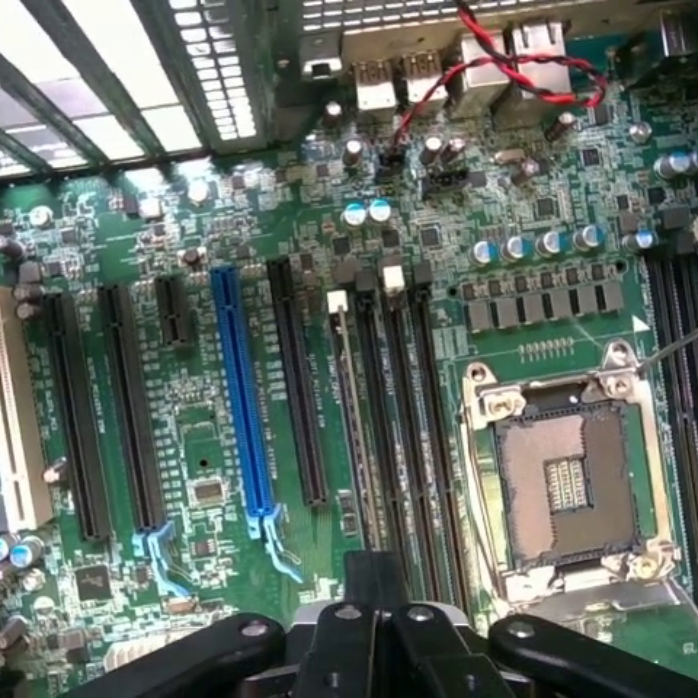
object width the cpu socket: 0.079 m
